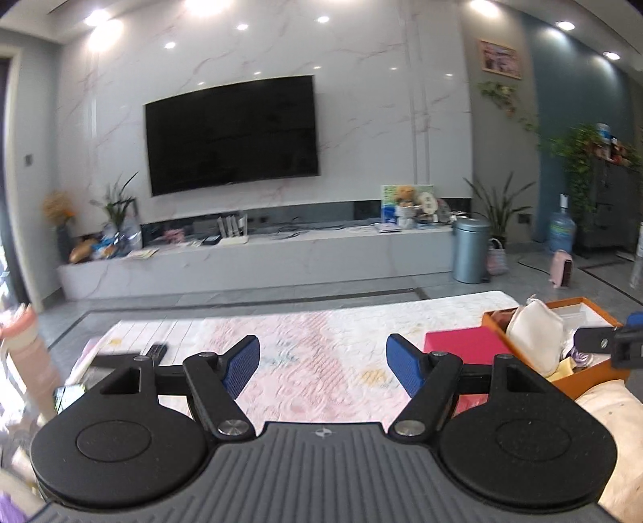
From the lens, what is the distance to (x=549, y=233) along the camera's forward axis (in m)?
2.133

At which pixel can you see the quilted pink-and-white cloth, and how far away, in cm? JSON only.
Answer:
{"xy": [305, 354], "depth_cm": 60.0}

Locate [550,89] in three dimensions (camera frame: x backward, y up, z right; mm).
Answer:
(-1765, 1658, 2085)

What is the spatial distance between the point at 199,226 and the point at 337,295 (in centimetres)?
112.5

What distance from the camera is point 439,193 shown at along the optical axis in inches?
81.59

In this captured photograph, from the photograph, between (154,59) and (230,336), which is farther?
(154,59)

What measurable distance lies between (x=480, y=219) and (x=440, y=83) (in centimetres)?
105.4

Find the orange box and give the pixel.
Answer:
(586, 376)

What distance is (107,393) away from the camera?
66 millimetres

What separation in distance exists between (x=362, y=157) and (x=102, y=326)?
2.093m

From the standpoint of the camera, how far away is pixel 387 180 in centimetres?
202.4

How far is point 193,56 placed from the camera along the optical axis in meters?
1.610

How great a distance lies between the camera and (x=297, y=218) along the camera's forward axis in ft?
6.893

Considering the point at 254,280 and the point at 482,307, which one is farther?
the point at 254,280

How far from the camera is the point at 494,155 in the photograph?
78.13 inches

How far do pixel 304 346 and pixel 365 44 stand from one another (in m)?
2.062

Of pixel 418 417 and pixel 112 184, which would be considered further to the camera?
pixel 112 184

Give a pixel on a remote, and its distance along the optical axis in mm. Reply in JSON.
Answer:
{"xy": [154, 351], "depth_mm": 599}

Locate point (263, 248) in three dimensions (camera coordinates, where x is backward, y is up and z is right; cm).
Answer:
(-187.8, 13.9, -37.8)

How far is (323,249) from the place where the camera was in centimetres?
190.4

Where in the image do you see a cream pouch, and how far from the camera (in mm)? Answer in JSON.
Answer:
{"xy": [534, 336], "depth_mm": 406}
